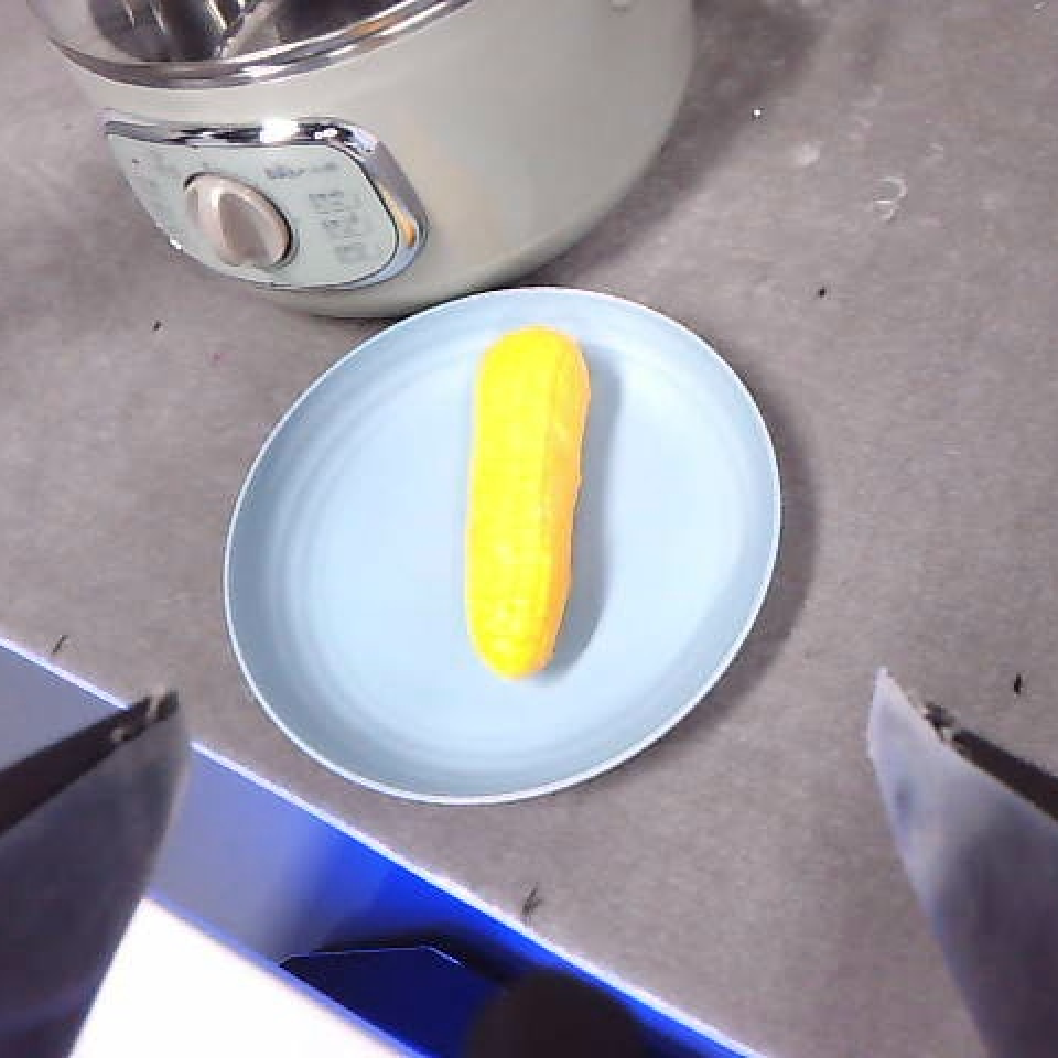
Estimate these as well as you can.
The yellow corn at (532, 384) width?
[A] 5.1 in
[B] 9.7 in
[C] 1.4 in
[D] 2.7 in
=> [C]
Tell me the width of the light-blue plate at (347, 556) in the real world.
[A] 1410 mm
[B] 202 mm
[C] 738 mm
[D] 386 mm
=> [B]
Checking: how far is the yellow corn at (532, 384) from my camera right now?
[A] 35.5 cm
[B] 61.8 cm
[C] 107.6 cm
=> [A]
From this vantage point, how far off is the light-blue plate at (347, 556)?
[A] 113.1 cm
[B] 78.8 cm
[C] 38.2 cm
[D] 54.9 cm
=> [C]
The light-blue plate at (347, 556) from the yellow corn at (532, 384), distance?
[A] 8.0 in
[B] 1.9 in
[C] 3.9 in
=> [C]
